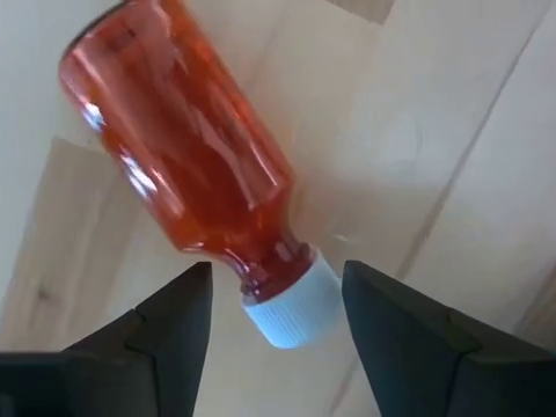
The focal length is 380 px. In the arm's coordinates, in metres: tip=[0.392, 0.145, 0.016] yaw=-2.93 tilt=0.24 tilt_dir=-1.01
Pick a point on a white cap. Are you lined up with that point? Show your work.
White cap: at (293, 317)
Going straight down, the gripper lands at: (277, 273)
Gap right in the image ≈ 0.006 m
Gap up in the image ≈ -0.012 m
Image right, in the arm's axes = (cos(yaw), sin(yaw)) = (cos(-2.93), sin(-2.93)) = (-0.978, -0.210)
Image up, in the arm's axes = (-sin(yaw), cos(yaw)) = (0.210, -0.978)
Move = gap right × image right + gap up × image up = 0.006 × (-0.978, -0.210) + (-0.012) × (0.210, -0.978) = (-0.008, 0.010) m
New position = tip + move = (0.392, 0.145) + (-0.008, 0.010) = (0.384, 0.155) m
Distance to move = √((-0.008)² + 0.010²) = 0.013 m
Lined up (within 0.02 m)? 0.013 < 0.02, so yes
